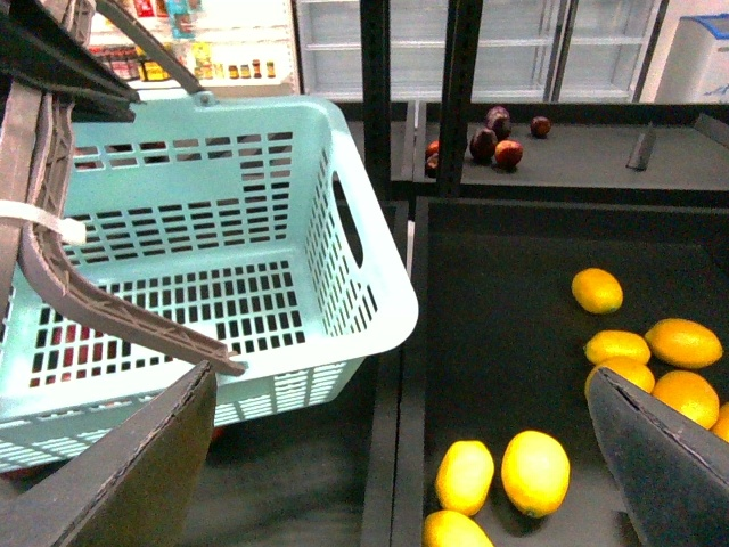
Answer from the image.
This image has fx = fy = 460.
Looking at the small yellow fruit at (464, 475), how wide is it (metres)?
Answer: 0.05
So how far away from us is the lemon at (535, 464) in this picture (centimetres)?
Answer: 46
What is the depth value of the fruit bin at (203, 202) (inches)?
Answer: 21
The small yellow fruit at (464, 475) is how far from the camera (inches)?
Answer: 18
